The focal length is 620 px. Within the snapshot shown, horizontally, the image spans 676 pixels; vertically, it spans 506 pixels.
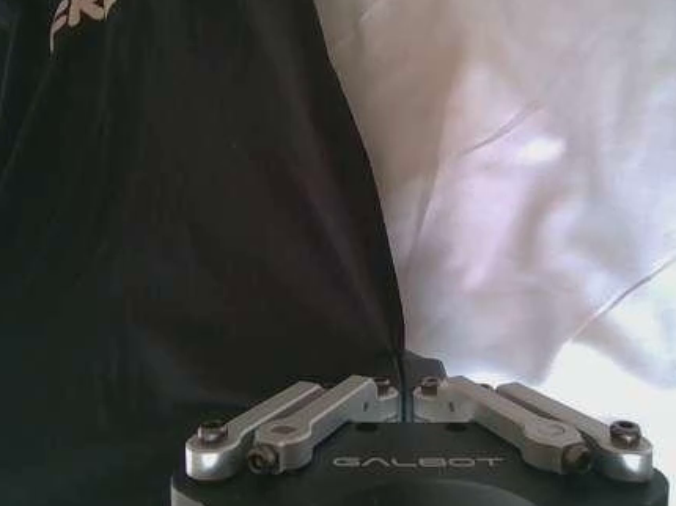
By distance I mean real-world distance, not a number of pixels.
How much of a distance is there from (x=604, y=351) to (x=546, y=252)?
1.85 inches

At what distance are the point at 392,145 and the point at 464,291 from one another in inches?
3.33

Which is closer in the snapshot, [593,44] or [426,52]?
[593,44]

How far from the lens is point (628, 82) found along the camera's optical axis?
0.813 ft

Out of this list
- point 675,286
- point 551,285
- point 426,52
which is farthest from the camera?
point 426,52

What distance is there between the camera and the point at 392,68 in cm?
32.0

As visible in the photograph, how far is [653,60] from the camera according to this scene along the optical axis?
0.797 ft

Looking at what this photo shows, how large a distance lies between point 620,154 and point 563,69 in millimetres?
47

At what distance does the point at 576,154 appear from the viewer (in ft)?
0.84

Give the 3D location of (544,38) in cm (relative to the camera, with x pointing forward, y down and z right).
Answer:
(27.2, -9.8, 9.4)

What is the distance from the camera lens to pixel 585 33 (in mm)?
261

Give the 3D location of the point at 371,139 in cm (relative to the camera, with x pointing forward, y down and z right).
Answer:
(32.1, -6.0, 1.8)

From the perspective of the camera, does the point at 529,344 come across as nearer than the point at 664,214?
No

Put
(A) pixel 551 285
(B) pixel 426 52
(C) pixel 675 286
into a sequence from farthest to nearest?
(B) pixel 426 52
(A) pixel 551 285
(C) pixel 675 286

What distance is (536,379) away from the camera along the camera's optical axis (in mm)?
264

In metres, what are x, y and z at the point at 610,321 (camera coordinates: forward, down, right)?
(0.247, 0.028, 0.111)

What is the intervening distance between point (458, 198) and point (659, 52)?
4.10 inches

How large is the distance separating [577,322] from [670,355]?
3.7 cm

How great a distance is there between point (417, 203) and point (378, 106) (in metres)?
0.06

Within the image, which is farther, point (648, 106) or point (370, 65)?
point (370, 65)

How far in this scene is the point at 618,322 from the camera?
0.802ft

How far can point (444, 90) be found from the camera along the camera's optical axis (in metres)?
0.30

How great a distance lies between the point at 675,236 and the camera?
0.23m
